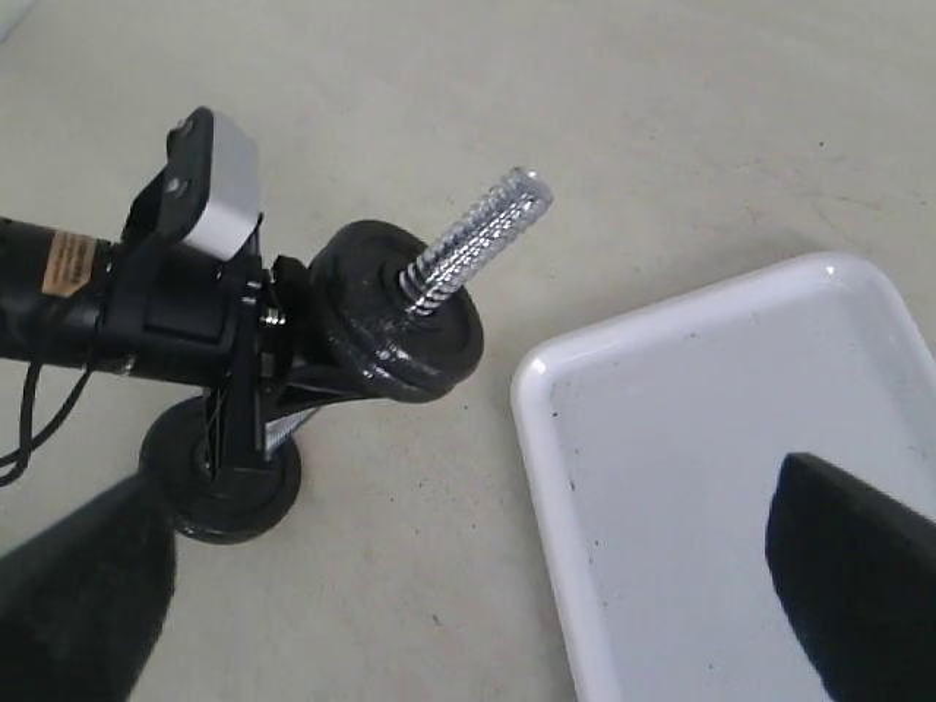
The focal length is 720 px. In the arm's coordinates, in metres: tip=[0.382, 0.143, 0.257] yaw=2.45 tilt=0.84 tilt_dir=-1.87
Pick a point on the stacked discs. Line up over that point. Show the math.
Stacked discs: pixel (388, 313)
Going straight down, the gripper lands at: (673, 596)
Error right in the image ≈ -0.082 m
Error up in the image ≈ 0.100 m
Image right, in the arm's axes = (cos(yaw), sin(yaw)) = (cos(2.45), sin(2.45)) = (-0.770, 0.638)
Image up, in the arm's axes = (-sin(yaw), cos(yaw)) = (-0.638, -0.770)
Move = error right × image right + error up × image up = -0.082 × (-0.770, 0.638) + 0.100 × (-0.638, -0.770) = (-0.001, -0.129) m
New position = tip + move = (0.382, 0.143) + (-0.001, -0.129) = (0.381, 0.014) m
Distance to move = √((-0.001)² + (-0.129)²) = 0.129 m
Lined up to begin with (within 0.02 m)? 0.129 ≥ 0.02, so no
